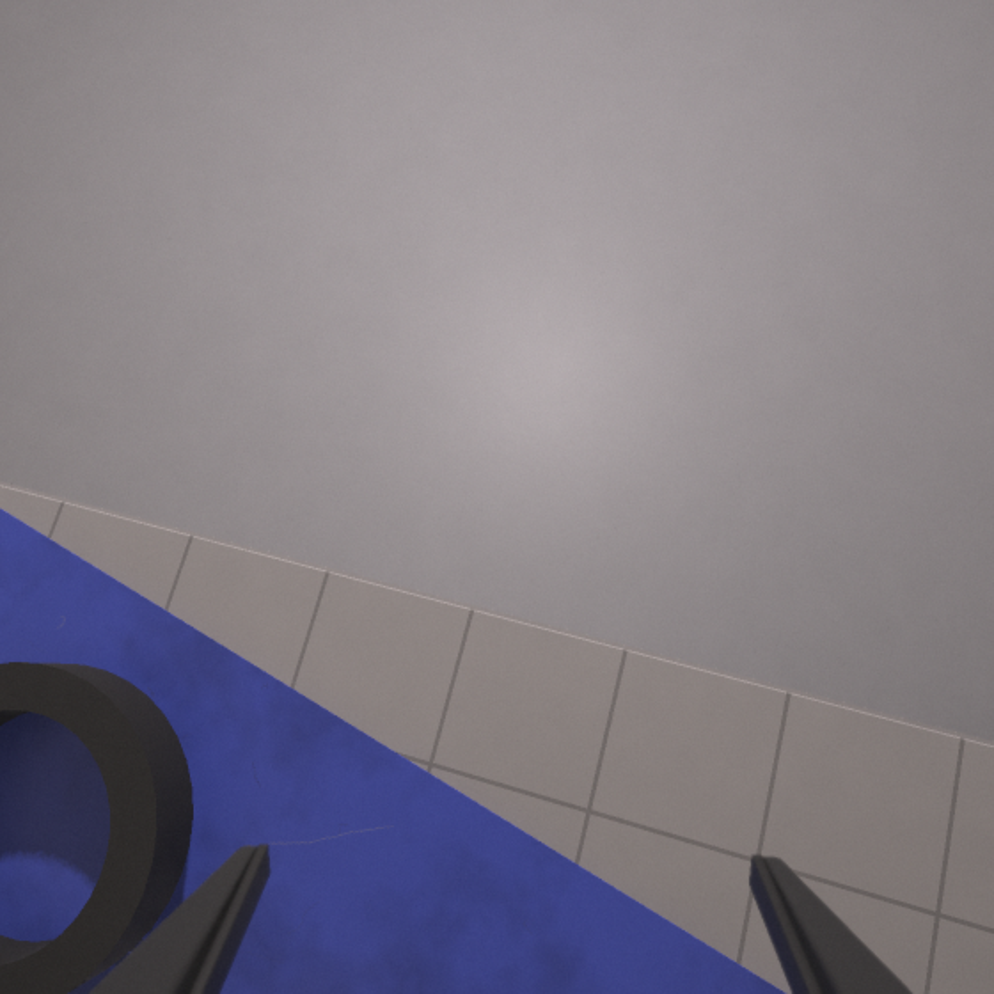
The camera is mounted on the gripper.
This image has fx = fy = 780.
EE-frame vertical error the surface at (283, 929): Down by 12 cm.
left/right shift for the roll of tape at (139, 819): Left by 12 cm.
end effector lateral offset to the surface at (870, 778): Right by 11 cm.
the surface at (283, 929) left/right of gripper: Left.
